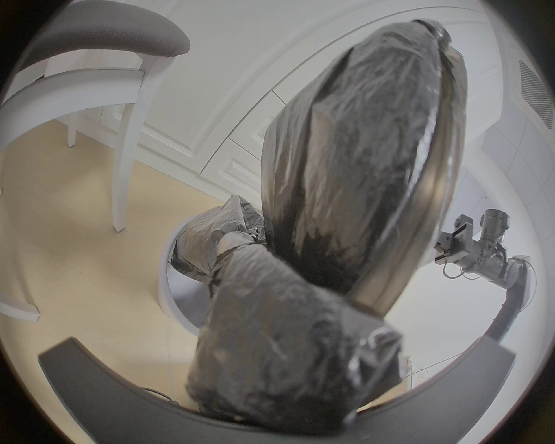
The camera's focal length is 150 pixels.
What's the distance from my viewpoint to the spot at pixel (x=216, y=129), in centimeters? Answer in a sentence.
From the viewpoint of this photo, the spot at pixel (x=216, y=129) is 37.1 centimetres away.
Looking at this photo, what's the depth of the spot at pixel (x=268, y=84), in centimeters? Answer in a sentence.
The camera sees the spot at pixel (x=268, y=84) at a depth of 29.3 centimetres.
The spot at pixel (x=240, y=109) — depth, in centimeters? Answer in a sentence.
From the lens, the spot at pixel (x=240, y=109) is about 33.8 centimetres away.
quick check: the spot at pixel (x=205, y=142) or the spot at pixel (x=195, y=93) closer to cam? Answer in a sentence.
Of the spot at pixel (x=205, y=142) and the spot at pixel (x=195, y=93), the shallower in depth is the spot at pixel (x=195, y=93).
I want to know how far the spot at pixel (x=197, y=98) is from the spot at pixel (x=185, y=166). Measure in centimeters. Answer in a sentence.
Taking depth into account, the spot at pixel (x=197, y=98) and the spot at pixel (x=185, y=166) are 23.8 centimetres apart.
I want to know how far the spot at pixel (x=197, y=98) is from the camera. Measure in centimeters. Answer in a sentence.
The spot at pixel (x=197, y=98) is at a depth of 28.8 centimetres.
Is the spot at pixel (x=185, y=166) out past 32 centimetres from the camera?
yep
